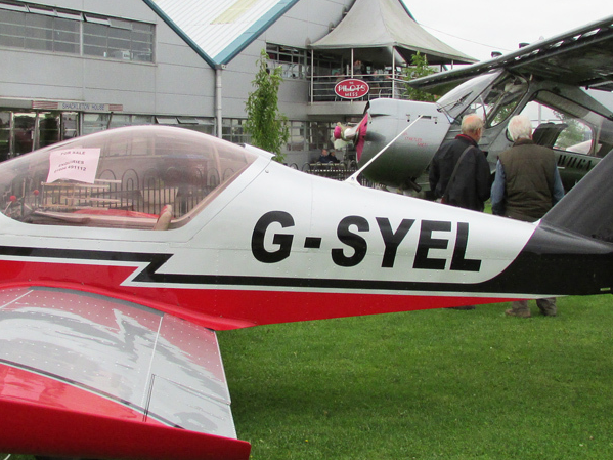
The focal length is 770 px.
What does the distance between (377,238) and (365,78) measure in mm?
27955

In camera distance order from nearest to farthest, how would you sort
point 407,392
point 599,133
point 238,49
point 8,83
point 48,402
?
point 48,402 < point 407,392 < point 599,133 < point 8,83 < point 238,49

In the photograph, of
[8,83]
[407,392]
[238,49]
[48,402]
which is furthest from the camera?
[238,49]

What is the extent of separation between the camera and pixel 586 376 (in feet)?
19.2

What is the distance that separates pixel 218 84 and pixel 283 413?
21880 millimetres

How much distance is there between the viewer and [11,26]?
1937cm

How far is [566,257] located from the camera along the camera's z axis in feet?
16.1

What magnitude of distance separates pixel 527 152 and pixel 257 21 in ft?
73.7

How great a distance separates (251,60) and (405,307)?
2371 cm

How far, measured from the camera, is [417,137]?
36.9 feet

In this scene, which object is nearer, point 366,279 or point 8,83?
point 366,279

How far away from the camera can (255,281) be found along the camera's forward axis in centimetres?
456

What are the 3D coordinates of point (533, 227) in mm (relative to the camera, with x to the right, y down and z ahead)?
(1427, -12, 4968)

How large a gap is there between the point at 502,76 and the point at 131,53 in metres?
14.0

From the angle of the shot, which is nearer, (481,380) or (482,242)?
(482,242)

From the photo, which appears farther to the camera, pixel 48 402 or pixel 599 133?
pixel 599 133

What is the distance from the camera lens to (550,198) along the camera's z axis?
24.6 feet

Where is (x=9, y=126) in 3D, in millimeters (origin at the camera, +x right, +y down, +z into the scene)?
(-7592, -2642, 19496)

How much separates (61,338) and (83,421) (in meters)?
0.89

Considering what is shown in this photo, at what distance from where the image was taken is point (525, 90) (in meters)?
12.0

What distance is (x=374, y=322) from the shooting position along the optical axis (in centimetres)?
760

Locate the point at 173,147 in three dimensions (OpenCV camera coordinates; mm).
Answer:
(-784, -487, 4529)

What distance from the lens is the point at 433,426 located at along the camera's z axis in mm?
4784
